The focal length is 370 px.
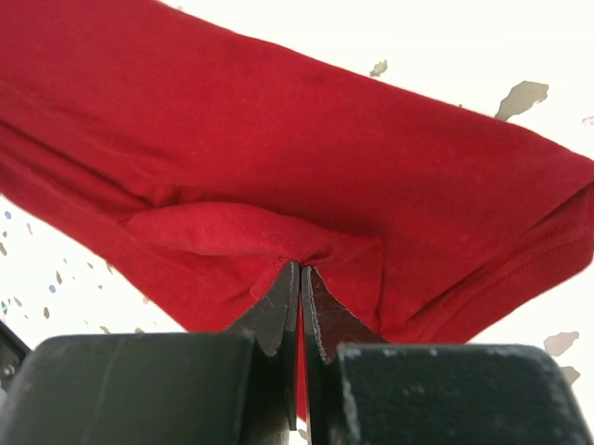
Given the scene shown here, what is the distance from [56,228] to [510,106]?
0.405m

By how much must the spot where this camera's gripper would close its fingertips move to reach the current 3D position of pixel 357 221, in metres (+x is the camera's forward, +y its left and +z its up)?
(0.081, -0.035, 0.022)

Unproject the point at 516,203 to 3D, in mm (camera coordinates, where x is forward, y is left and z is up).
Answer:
(187, -110, 13)

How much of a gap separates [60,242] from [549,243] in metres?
0.437

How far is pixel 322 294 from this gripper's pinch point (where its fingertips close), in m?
0.040

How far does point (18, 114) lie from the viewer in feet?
1.139

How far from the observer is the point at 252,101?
0.239m

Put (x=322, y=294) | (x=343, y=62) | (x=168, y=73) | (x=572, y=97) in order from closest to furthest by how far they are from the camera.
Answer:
(x=322, y=294) → (x=572, y=97) → (x=343, y=62) → (x=168, y=73)

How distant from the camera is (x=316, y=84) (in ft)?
0.715

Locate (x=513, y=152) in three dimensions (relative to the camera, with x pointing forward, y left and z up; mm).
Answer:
(182, -105, 38)

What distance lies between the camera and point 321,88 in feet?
0.712

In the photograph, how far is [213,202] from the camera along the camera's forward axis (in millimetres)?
257

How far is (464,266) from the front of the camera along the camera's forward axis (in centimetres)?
20.8

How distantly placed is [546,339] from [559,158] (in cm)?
10.1

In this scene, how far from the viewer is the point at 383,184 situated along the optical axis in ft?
0.714

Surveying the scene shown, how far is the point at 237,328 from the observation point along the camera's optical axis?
0.083 metres

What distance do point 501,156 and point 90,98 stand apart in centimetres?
31.3

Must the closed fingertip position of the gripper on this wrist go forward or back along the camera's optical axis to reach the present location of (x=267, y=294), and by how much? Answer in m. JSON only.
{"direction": "back", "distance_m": 0.041}

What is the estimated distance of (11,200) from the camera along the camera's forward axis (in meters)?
0.382

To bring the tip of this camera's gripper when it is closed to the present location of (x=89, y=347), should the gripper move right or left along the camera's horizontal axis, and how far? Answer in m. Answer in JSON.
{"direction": "left", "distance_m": 0.019}

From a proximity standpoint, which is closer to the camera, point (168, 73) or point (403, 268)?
point (403, 268)

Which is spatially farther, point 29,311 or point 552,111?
point 29,311

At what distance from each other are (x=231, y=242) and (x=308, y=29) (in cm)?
13.7

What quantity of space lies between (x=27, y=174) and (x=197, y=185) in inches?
8.27

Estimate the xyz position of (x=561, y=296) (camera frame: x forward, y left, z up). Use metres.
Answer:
(0.193, -0.137, -0.036)

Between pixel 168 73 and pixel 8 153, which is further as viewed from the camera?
pixel 8 153

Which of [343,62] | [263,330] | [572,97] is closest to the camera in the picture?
[263,330]
